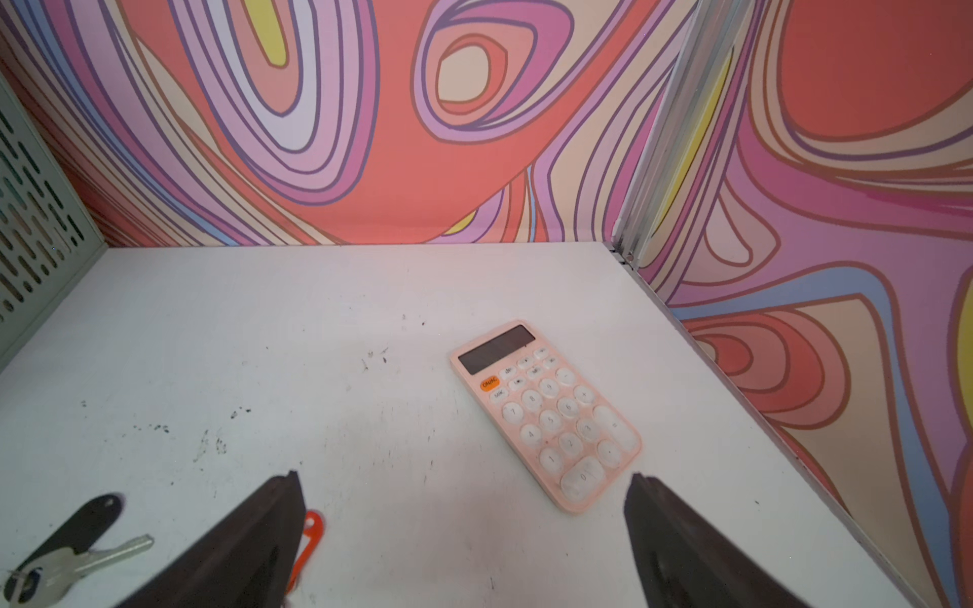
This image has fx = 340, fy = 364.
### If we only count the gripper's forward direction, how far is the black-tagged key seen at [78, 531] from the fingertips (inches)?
2.1 inches

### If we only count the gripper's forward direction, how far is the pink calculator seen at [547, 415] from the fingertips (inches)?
5.3 inches

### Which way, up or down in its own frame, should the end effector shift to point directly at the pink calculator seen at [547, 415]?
down

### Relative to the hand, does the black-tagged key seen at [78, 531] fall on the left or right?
left

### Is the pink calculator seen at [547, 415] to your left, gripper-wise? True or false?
false

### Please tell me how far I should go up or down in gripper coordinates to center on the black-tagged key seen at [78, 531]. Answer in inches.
4.1 inches down

